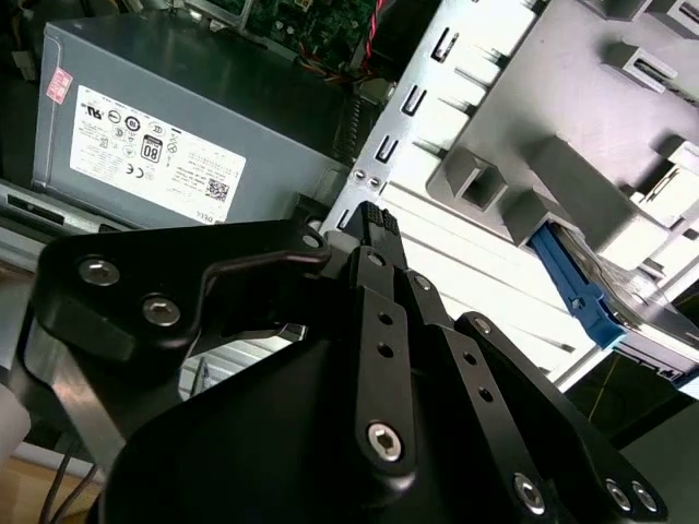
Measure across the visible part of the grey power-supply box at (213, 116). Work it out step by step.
Actual span ~ 15.4 cm
Edges: (37, 122), (341, 113)
Apparent span = sqrt((341 - 37)**2 + (122 - 113)**2) = 304 px
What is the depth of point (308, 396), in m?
0.076
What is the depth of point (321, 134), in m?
0.219
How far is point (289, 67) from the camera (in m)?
0.296
